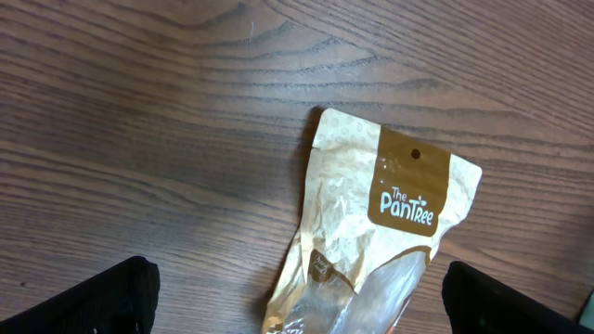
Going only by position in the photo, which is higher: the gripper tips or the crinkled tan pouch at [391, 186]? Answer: the crinkled tan pouch at [391, 186]
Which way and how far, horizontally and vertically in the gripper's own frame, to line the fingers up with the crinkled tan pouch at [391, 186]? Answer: 63 mm to the right, then 29 mm down
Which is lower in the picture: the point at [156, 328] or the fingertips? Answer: the point at [156, 328]
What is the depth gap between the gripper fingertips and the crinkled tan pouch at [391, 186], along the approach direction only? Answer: 106 mm
